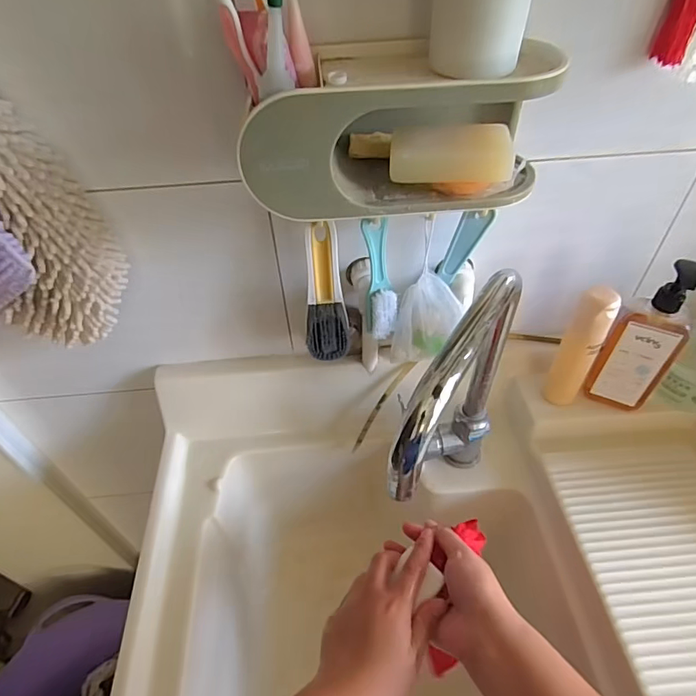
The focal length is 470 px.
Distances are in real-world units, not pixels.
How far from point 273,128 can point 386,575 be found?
37.5 cm

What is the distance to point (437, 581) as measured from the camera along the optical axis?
1.327 ft

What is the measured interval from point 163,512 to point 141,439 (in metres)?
0.381

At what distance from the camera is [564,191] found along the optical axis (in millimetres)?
560

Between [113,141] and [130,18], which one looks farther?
[113,141]

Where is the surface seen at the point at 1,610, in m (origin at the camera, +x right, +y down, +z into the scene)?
(-0.913, 0.693, 1.234)

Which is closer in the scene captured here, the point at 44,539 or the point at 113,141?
the point at 113,141

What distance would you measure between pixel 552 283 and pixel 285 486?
48.6cm

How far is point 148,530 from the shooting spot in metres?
0.550

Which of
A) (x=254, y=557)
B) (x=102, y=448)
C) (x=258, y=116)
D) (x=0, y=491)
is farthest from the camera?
(x=0, y=491)

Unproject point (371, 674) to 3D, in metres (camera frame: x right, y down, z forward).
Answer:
(0.018, 0.242, 0.346)

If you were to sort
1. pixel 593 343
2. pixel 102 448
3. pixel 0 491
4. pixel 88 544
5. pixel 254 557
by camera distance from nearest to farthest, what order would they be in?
pixel 593 343 → pixel 254 557 → pixel 102 448 → pixel 0 491 → pixel 88 544

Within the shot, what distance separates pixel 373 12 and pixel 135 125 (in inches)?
9.40

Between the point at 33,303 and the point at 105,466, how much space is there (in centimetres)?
49.4

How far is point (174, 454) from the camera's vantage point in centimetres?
62.1

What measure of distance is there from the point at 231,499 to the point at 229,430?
0.093 metres

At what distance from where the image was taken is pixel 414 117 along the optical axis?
42.6cm

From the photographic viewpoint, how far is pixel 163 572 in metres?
0.524

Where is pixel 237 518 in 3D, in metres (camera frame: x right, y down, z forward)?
(-0.152, 0.234, 0.642)

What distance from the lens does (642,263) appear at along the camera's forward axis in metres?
0.570

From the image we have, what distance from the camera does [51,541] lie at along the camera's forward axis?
3.434 feet

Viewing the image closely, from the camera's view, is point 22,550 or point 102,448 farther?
point 22,550

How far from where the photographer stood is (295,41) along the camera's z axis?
343 millimetres
